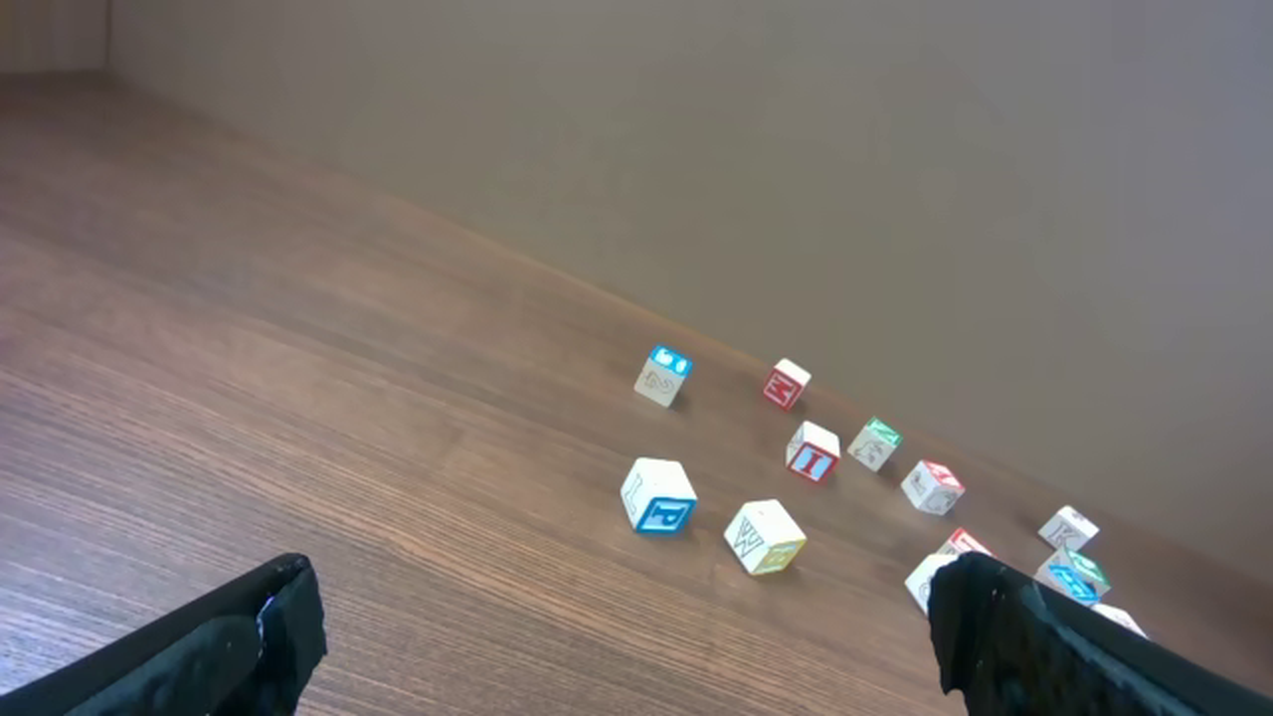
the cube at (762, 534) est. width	43 mm
